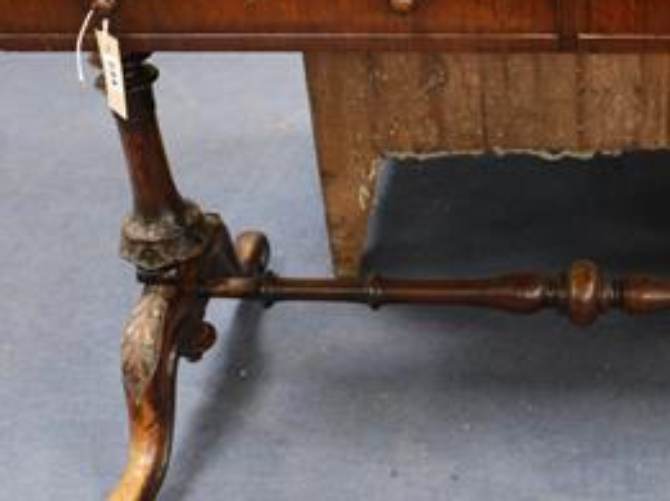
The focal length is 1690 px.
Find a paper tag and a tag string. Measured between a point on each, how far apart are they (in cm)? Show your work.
Paper tag: at (111, 70), depth ≈ 150.2 cm
Tag string: at (96, 8), depth ≈ 143.2 cm
Offset in the image plane ≈ 4.8 cm
Depth offset = 150.2 - 143.2 = 7.0 cm
Straight-line distance = sqrt(offset in the image plane^2 + depth offset^2) = sqrt(4.8^2 + 7.0^2) = 8.5 cm
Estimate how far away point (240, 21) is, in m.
1.453
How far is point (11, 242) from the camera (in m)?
2.240
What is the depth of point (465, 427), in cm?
188.5
